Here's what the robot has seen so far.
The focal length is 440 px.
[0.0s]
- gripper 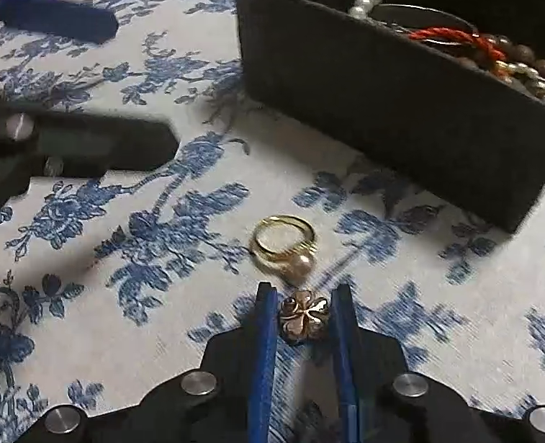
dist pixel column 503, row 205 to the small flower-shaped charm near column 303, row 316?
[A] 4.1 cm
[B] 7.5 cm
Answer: B
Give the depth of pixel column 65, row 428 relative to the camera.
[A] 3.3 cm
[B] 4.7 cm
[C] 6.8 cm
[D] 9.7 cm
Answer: C
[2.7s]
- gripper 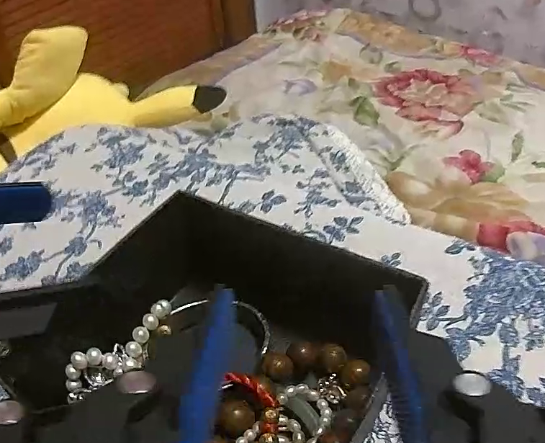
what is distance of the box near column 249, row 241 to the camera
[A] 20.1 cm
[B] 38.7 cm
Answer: A
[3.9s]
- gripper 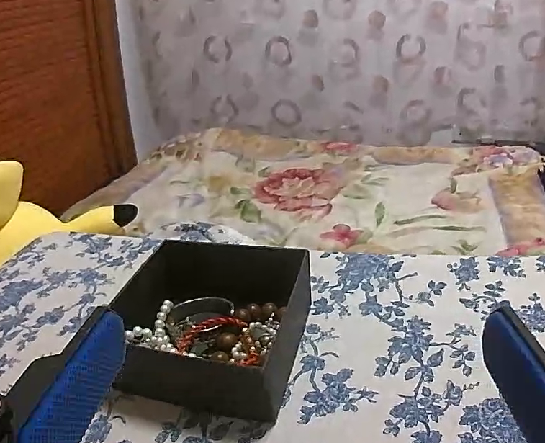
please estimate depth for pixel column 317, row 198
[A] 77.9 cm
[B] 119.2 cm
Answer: B
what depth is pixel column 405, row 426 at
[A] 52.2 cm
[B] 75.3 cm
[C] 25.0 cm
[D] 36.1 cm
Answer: C
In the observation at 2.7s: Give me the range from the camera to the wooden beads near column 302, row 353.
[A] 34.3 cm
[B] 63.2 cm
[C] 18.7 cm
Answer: C
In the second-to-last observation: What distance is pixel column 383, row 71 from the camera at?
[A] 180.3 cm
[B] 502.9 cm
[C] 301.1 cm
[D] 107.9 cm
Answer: D
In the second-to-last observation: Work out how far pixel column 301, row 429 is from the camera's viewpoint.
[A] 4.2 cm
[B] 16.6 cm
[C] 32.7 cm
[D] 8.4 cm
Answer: B
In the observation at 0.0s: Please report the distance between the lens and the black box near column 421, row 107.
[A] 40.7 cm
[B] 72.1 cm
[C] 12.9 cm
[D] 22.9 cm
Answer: C
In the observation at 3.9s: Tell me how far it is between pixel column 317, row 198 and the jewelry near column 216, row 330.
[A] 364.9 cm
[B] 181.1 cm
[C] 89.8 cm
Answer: C
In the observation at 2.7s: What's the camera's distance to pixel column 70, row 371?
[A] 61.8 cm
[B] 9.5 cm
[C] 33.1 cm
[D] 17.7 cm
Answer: D
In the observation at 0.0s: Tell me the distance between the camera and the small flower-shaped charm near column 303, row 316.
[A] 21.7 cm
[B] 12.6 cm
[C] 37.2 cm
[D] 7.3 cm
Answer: B
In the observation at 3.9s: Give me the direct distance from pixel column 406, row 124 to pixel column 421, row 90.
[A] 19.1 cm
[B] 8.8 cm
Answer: A
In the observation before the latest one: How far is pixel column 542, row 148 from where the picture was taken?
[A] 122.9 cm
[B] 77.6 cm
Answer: B
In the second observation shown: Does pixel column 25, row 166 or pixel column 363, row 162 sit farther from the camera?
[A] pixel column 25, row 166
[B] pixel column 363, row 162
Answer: B
